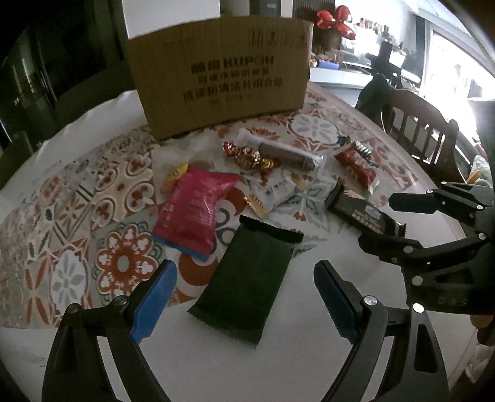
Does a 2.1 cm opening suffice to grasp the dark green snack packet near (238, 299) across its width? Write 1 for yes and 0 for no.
0
